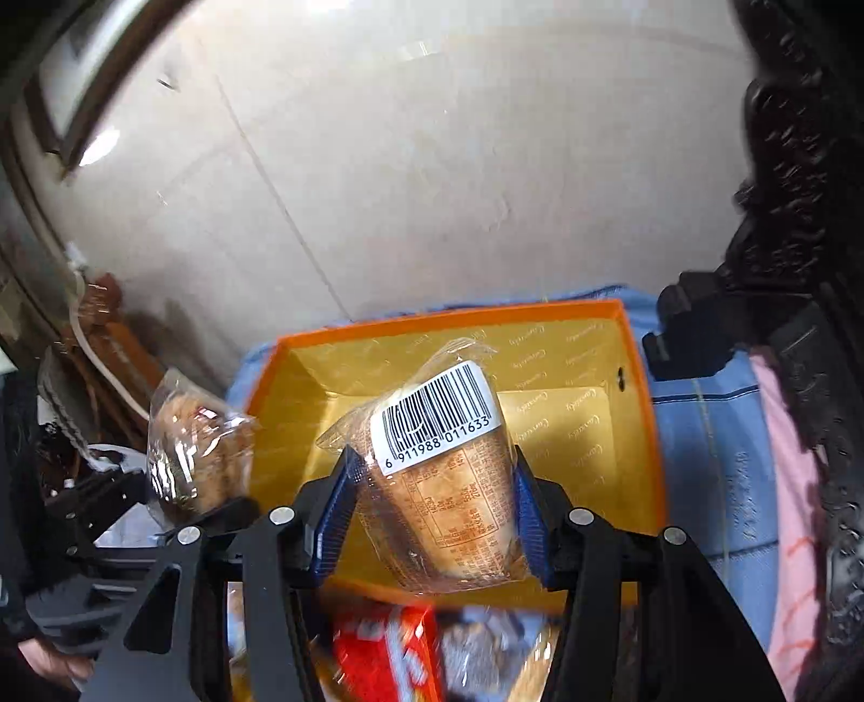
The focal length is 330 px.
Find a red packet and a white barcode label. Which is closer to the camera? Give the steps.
Red packet: pixel (376, 649), depth ≈ 17.0 cm
White barcode label: pixel (454, 408), depth ≈ 10.4 cm
Comparison: 10.4 < 17.0
Closer to the camera: white barcode label
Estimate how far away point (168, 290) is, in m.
0.458
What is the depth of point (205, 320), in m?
0.508
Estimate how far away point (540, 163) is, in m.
0.242
